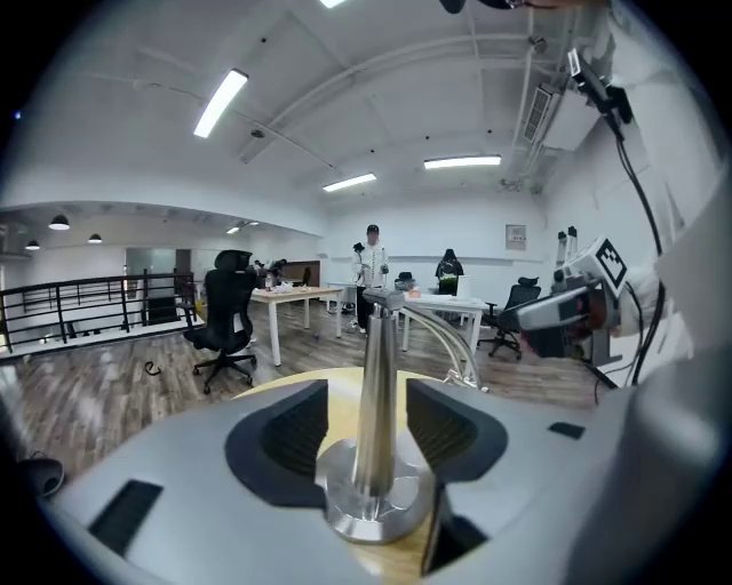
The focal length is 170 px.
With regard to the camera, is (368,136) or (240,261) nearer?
(240,261)

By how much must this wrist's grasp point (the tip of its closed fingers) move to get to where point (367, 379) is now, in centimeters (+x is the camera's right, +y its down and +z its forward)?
(-0.9, 0.7, 0.4)

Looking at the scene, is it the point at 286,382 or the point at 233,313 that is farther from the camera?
the point at 233,313

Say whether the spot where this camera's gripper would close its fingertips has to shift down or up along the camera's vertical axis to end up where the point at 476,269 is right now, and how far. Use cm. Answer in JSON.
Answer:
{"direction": "up", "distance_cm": 61.9}

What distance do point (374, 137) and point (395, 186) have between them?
1521mm

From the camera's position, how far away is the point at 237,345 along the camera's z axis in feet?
4.030

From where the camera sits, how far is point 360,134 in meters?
2.414

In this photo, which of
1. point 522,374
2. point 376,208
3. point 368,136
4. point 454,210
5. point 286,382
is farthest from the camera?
point 376,208

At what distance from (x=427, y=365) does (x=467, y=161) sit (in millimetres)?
3028

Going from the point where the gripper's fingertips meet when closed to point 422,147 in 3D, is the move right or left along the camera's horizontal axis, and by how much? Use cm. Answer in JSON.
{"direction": "right", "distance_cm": 98.9}

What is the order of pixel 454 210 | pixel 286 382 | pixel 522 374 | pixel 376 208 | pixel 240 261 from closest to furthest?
1. pixel 286 382
2. pixel 240 261
3. pixel 522 374
4. pixel 454 210
5. pixel 376 208

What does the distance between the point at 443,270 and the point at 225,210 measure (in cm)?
450.6

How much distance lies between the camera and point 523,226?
112.33 inches

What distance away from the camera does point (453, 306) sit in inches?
57.79

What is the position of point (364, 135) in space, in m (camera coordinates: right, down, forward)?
(-0.084, -2.845, 2.436)

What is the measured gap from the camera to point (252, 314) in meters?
3.628

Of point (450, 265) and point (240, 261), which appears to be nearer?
point (240, 261)

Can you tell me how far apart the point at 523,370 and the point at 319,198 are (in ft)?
19.331

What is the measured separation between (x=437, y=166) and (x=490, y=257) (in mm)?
2244

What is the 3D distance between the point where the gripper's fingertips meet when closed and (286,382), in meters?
0.402

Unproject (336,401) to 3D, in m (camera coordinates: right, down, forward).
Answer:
(-0.072, 0.241, 0.345)

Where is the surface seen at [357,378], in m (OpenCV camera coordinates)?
(-0.032, 0.232, 0.442)

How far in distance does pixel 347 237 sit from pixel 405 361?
13.294 feet

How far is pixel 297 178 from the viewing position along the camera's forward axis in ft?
12.178

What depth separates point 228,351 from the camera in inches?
45.54

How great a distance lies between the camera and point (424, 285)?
162.35 inches

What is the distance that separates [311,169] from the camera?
11.111ft
